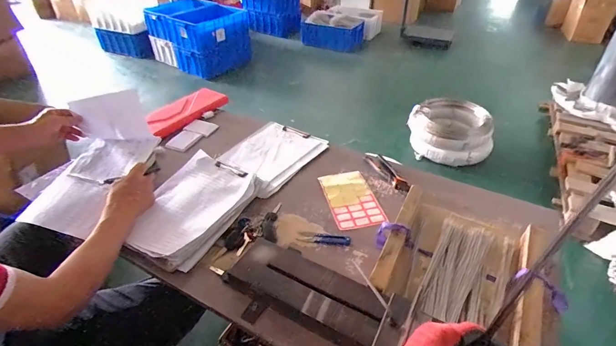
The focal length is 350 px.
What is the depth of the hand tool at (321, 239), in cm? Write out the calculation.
Edge pixels: (298, 238), (350, 243)
Actual span across the line of sight ≈ 11.7 cm
Span in pixels = √((350 - 298)² + (243 - 238)²) = 52 px
Depth = focal length × actual span / span in pixels = 350 × 11.7 / 52 = 78.7 cm
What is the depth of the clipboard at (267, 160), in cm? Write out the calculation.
Edge pixels: (257, 197), (325, 139)
Actual span across the line of sight ≈ 25.8 cm
Span in pixels = √((325 - 257)² + (197 - 139)²) = 89 px
Depth = focal length × actual span / span in pixels = 350 × 25.8 / 89 = 101.5 cm
